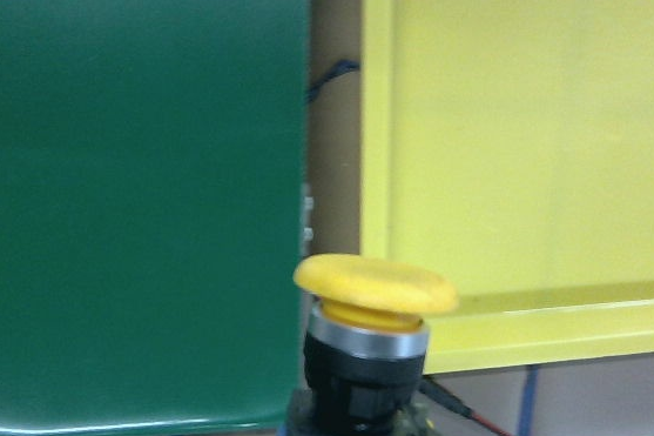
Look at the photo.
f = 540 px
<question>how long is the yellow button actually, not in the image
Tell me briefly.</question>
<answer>About 0.041 m.</answer>
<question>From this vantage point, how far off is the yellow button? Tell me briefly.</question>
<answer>Roughly 0.129 m.</answer>
